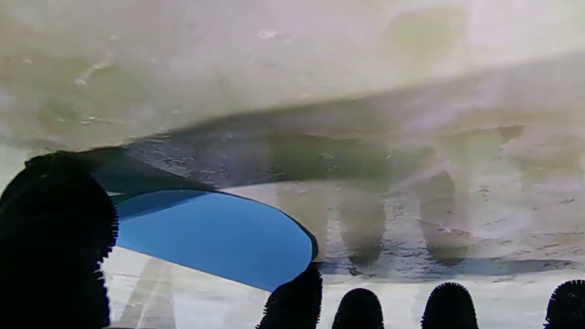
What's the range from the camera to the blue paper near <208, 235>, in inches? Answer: about 5.0 inches
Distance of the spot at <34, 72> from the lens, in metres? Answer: about 0.078 metres
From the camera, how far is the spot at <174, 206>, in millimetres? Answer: about 116 millimetres
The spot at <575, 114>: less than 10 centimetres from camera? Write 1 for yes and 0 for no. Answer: 1
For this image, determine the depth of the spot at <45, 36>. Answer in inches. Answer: about 2.8 inches
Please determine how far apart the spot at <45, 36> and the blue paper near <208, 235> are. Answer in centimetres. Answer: about 7.2 centimetres
